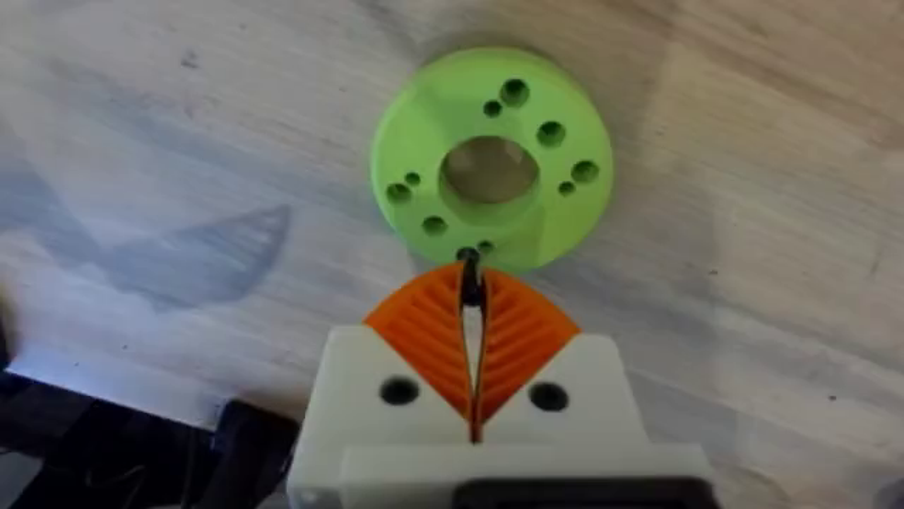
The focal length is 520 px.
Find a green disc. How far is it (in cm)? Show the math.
Position in the image: (495, 92)
Endpoints: (372, 159), (610, 159)
Size in pixels = 610 - 372 = 238 px
True size ≈ 8.5 cm
Distance from the camera = focal length · true size / size in pixels = 520 · 8.5 / 238 = 18.6 cm
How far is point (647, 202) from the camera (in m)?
0.210
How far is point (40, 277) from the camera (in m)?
0.266
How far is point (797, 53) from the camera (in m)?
0.172
